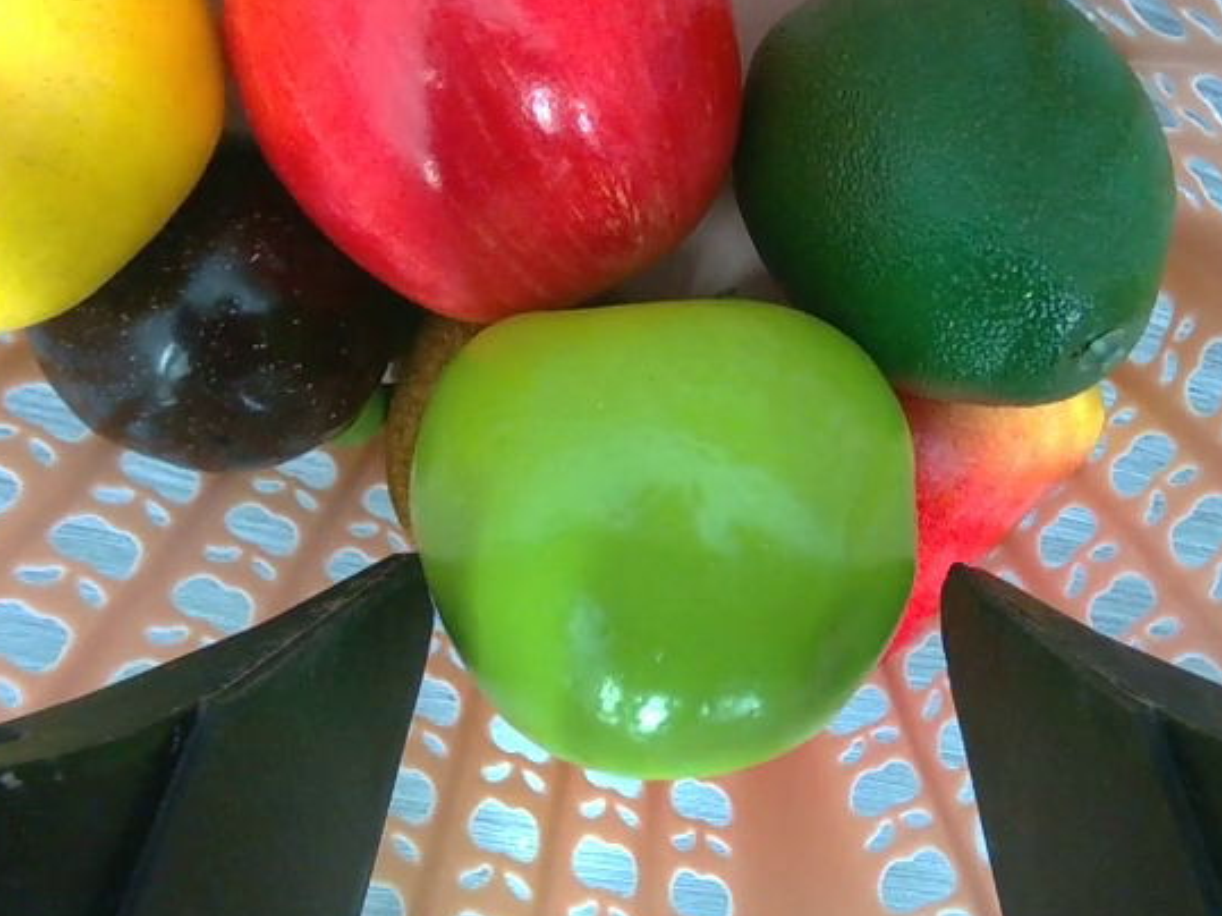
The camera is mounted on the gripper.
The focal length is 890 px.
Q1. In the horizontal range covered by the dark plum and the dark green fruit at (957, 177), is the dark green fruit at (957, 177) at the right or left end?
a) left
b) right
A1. b

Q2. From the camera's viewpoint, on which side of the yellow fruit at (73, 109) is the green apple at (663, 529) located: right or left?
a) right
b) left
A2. a

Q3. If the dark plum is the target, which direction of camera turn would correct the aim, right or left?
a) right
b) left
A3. b

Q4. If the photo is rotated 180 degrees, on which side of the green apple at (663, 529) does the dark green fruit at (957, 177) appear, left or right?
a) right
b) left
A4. b

